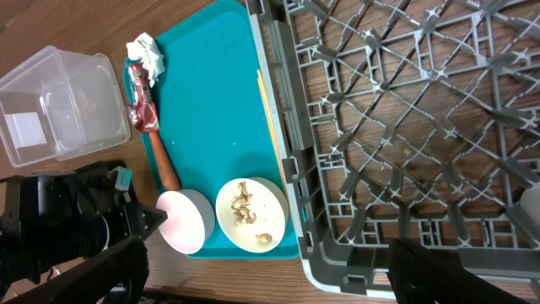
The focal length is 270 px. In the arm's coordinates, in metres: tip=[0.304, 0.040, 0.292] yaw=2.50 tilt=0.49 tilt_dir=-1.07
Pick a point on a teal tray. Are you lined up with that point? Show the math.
Teal tray: at (214, 134)
Where the gripper would land: (367, 130)
Gap right in the image ≈ -0.252 m
Gap up in the image ≈ -0.026 m
Image right, in the arm's axes = (cos(yaw), sin(yaw)) = (cos(2.50), sin(2.50)) = (-0.801, 0.598)
Image up, in the arm's axes = (-sin(yaw), cos(yaw)) = (-0.598, -0.801)
Move = gap right × image right + gap up × image up = -0.252 × (-0.801, 0.598) + (-0.026) × (-0.598, -0.801) = (0.217, -0.130) m
Goal = tip + move = (0.304, 0.040) + (0.217, -0.130) = (0.521, -0.090) m
Length of the move = √(0.217² + (-0.130)²) = 0.253 m
Lined up (within 0.02 m)? 0.253 ≥ 0.02, so no
